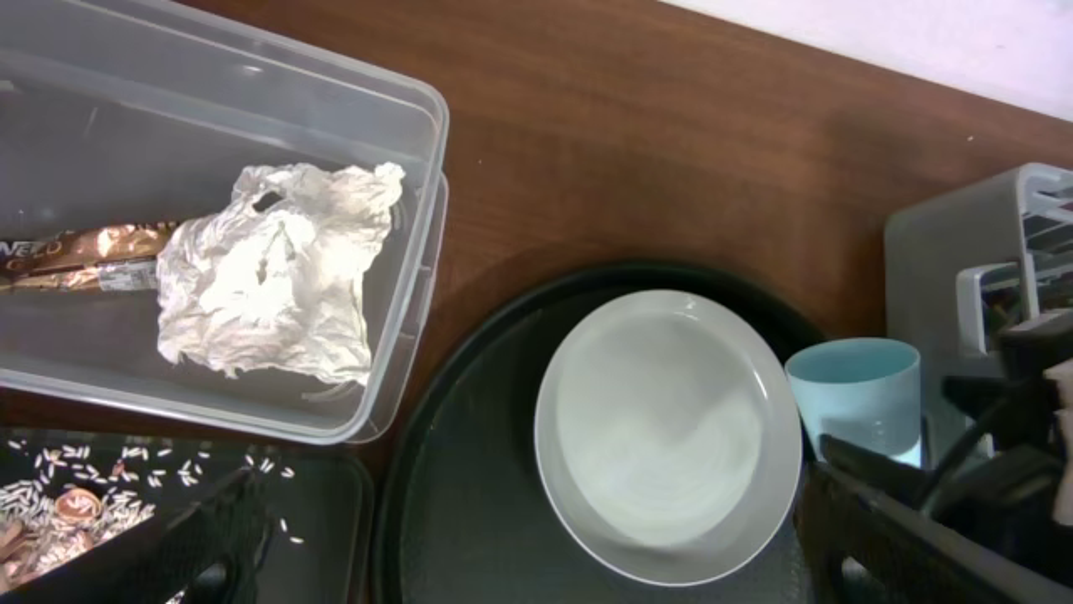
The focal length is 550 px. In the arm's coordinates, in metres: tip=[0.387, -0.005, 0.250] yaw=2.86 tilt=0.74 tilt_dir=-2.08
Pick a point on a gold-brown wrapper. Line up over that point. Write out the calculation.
Gold-brown wrapper: pixel (98, 259)
Going straight down, the gripper lands at: (452, 460)
Gap right in the image ~ -0.199 m
Gap up in the image ~ 0.105 m
Image right, in the arm's axes = (cos(yaw), sin(yaw)) = (cos(2.86), sin(2.86)) = (-0.961, 0.278)
Image up, in the arm's axes = (-sin(yaw), cos(yaw)) = (-0.278, -0.961)
Move = gap right * image right + gap up * image up = -0.199 * (-0.961, 0.278) + 0.105 * (-0.278, -0.961) = (0.162, -0.156) m
Goal = tip + move = (0.387, -0.005) + (0.162, -0.156) = (0.549, -0.161) m
Length of the move = sqrt(0.162**2 + (-0.156)**2) = 0.225 m
Already lined up (within 0.02 m)? 0.225 >= 0.02, so no
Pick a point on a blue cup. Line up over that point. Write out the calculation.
Blue cup: pixel (855, 376)
Going straight down, the gripper lands at: (452, 460)
Gap right in the image ~ 0.262 m
Gap up in the image ~ 0.055 m
Image right, in the arm's axes = (cos(yaw), sin(yaw)) = (cos(2.86), sin(2.86)) = (-0.961, 0.278)
Image up, in the arm's axes = (-sin(yaw), cos(yaw)) = (-0.278, -0.961)
Move = gap right * image right + gap up * image up = 0.262 * (-0.961, 0.278) + 0.055 * (-0.278, -0.961) = (-0.267, 0.020) m
Goal = tip + move = (0.387, -0.005) + (-0.267, 0.020) = (0.120, 0.015) m
Length of the move = sqrt((-0.267)**2 + 0.020**2) = 0.268 m
Already lined up (within 0.02 m)? 0.268 >= 0.02, so no
